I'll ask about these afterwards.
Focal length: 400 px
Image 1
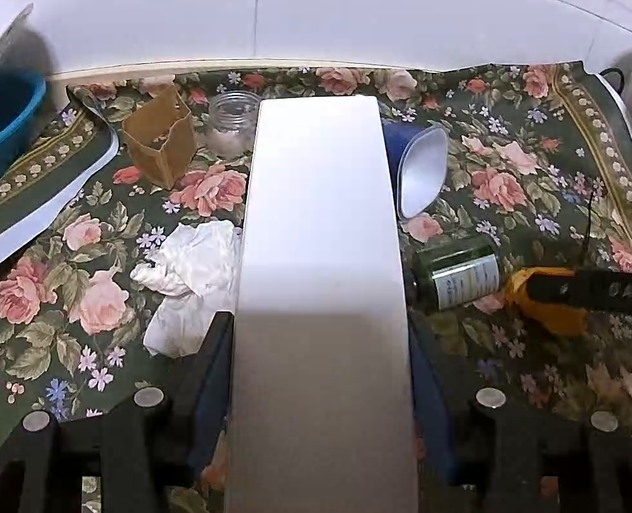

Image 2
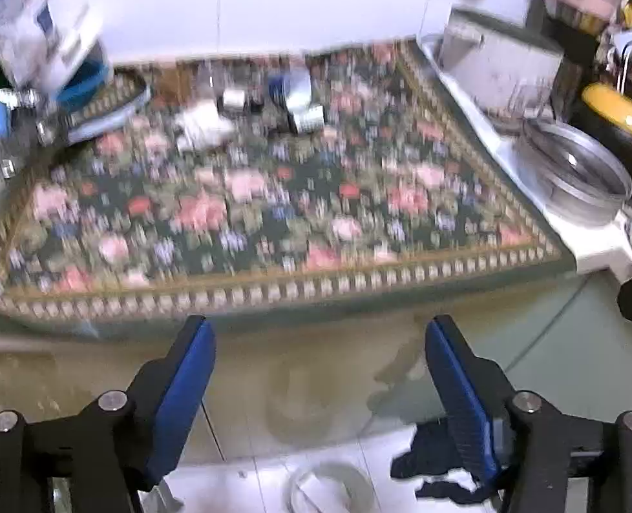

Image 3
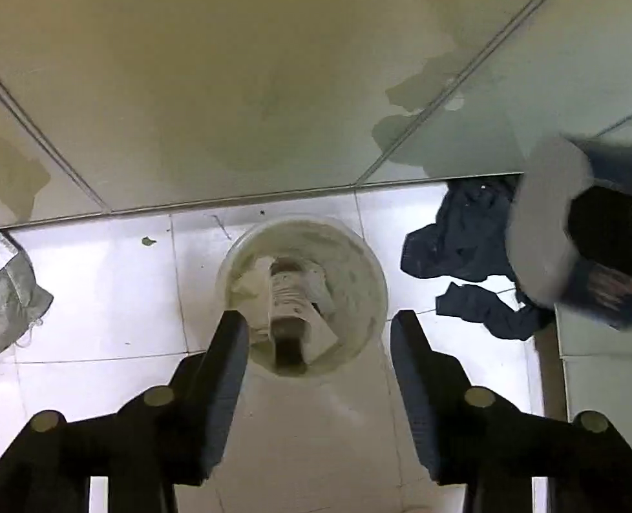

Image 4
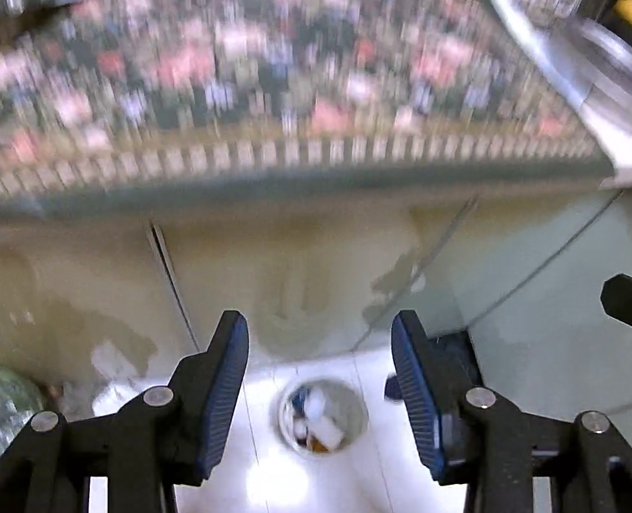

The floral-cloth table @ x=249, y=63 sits 12.8 inches from the camera.
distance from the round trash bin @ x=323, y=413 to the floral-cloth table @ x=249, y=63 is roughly 28.1 inches
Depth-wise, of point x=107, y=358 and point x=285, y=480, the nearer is point x=107, y=358.
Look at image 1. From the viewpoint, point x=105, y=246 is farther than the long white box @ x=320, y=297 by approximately 5.4 inches.
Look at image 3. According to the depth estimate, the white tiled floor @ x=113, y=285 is 19.7 inches from the camera.
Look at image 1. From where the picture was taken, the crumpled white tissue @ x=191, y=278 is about 7.7 inches away.
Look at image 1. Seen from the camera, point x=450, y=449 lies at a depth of 2.6 inches.
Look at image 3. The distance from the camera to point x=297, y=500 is 19.8 inches.
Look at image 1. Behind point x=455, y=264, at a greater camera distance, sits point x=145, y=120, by 3.0 inches.
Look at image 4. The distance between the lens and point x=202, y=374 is 3.5 inches.
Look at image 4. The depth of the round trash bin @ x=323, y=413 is 32.1 inches.
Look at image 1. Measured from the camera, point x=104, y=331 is 8.2 inches away.
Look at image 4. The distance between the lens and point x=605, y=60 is 14.2 inches.
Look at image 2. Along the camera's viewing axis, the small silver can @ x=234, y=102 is 22.5 inches out.
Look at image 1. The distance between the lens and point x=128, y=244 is 9.8 inches.
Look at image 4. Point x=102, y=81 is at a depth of 11.4 inches.
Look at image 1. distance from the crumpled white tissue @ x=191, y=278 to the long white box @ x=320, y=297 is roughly 4.2 inches
